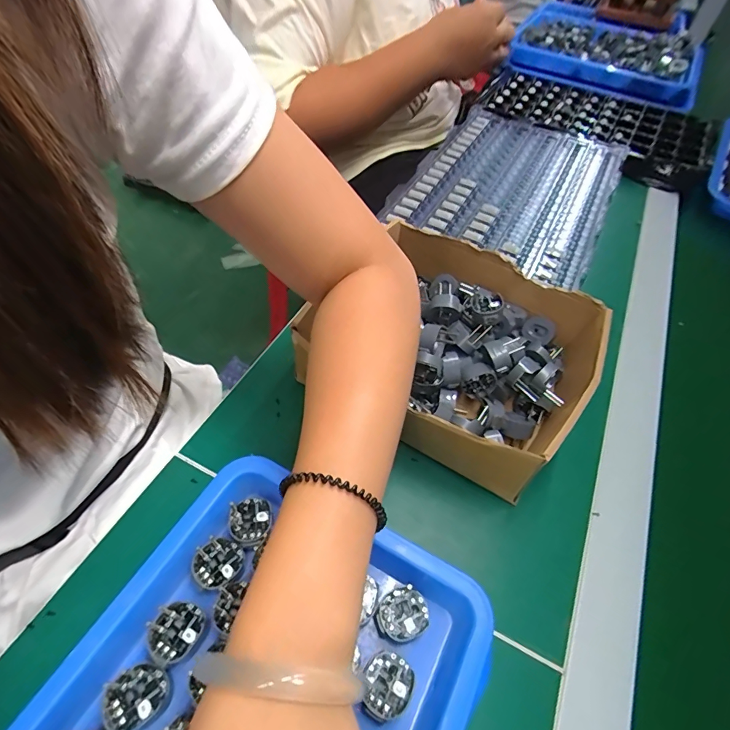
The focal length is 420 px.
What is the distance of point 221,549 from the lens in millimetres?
246

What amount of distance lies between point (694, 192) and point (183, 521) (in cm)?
70.6

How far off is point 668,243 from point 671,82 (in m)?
0.356

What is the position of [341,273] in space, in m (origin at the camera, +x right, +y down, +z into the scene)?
(-0.013, -0.050, 0.229)

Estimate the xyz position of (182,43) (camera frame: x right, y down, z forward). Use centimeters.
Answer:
(-6.8, -12.0, 15.7)

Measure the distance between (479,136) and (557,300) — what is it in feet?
1.249

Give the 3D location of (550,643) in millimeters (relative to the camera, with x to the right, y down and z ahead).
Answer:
(116, 174, 263)

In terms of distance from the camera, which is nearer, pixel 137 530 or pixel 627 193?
pixel 137 530

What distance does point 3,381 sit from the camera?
15.2 cm

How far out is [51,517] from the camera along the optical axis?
10.22 inches

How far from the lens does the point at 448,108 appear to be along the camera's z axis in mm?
761

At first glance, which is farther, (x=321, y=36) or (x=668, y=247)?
(x=321, y=36)

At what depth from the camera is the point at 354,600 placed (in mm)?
176

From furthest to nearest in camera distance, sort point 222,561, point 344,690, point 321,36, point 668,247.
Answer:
point 321,36
point 668,247
point 222,561
point 344,690

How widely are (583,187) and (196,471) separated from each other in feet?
1.830

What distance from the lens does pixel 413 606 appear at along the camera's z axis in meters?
0.233

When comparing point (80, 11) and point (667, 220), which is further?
point (667, 220)

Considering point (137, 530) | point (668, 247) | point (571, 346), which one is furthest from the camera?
point (668, 247)

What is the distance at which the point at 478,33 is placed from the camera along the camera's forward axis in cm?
59.8

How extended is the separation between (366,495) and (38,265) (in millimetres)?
153

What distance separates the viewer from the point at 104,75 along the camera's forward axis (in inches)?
5.57

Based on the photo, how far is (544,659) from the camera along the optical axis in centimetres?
25.7
